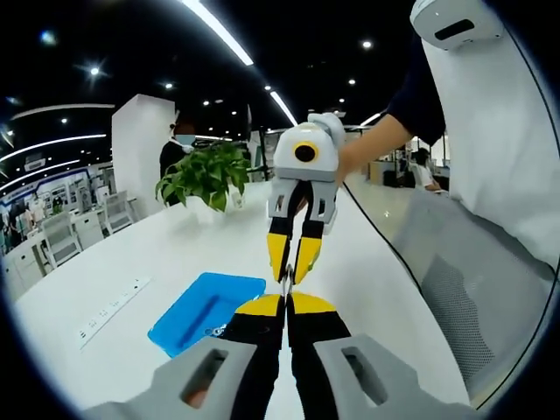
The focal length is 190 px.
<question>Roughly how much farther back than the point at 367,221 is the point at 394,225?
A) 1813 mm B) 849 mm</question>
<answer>A</answer>
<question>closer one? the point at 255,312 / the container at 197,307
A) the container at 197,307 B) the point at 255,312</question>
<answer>B</answer>
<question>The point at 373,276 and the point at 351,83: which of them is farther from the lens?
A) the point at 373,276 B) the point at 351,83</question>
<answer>B</answer>
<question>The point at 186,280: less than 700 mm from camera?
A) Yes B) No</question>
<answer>A</answer>
